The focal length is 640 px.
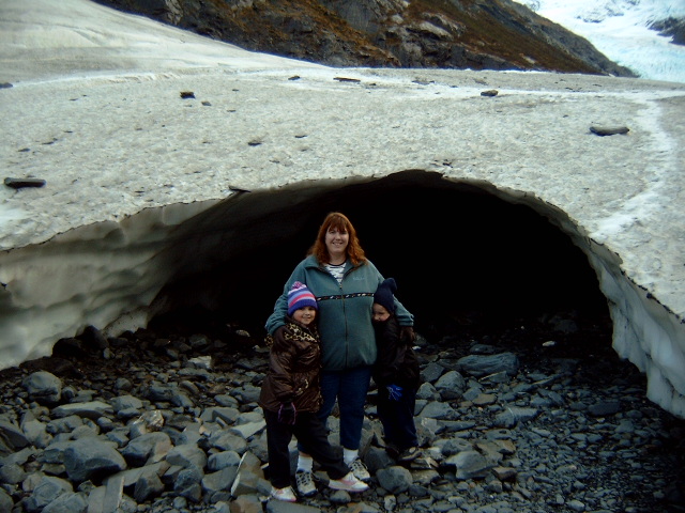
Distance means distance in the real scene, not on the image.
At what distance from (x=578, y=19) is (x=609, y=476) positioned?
65938 millimetres

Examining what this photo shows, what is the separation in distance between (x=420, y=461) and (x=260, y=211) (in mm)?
2388

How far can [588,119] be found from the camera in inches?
218

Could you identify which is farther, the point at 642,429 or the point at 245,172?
the point at 245,172

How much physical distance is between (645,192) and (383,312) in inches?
85.3

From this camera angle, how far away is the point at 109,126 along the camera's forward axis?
538 cm

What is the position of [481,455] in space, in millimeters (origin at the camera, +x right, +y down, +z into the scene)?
(701, 1010, 3250)

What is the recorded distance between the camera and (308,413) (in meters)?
2.79

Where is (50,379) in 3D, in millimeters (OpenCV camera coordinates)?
(-1659, 703, 3652)

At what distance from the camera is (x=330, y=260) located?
2906 millimetres

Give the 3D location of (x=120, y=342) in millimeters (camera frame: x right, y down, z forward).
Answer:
(-1513, 587, 4375)

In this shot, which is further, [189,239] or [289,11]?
[289,11]

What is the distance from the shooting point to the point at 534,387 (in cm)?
415

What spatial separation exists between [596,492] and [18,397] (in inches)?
120

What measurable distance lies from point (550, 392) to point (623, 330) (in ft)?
1.94

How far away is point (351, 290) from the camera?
286 centimetres

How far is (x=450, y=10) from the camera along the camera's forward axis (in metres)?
34.0

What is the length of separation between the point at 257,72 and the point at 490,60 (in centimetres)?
2216

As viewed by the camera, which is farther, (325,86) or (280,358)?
(325,86)

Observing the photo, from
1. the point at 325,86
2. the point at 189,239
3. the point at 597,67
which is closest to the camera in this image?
the point at 189,239

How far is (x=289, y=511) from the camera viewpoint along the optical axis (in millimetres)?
2752

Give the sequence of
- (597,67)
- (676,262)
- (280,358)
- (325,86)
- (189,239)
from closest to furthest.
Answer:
(280,358) → (676,262) → (189,239) → (325,86) → (597,67)

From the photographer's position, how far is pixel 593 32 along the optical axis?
52750mm
